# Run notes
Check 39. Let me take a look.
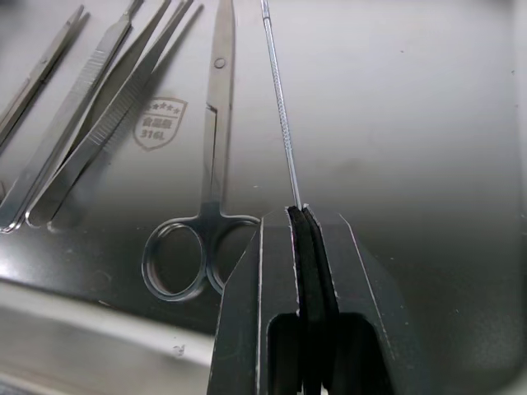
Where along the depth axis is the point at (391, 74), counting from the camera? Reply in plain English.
Maybe 0.127 m.

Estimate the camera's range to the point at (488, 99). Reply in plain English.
Roughly 0.118 m.

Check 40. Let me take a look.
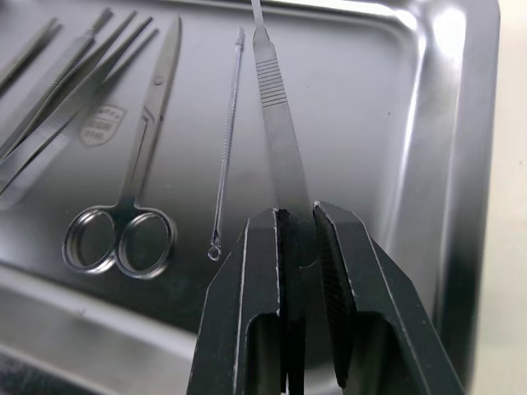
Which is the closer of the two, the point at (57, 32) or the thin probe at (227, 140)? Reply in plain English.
the thin probe at (227, 140)

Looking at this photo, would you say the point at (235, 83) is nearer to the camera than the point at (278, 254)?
No.

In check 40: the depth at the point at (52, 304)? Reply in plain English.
The camera is 0.110 m from the point at (52, 304).

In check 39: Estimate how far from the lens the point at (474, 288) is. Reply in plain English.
Close to 0.095 m.

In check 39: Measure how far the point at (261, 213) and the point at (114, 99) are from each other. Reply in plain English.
Approximately 0.086 m.

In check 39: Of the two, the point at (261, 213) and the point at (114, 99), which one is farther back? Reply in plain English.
That would be the point at (114, 99).

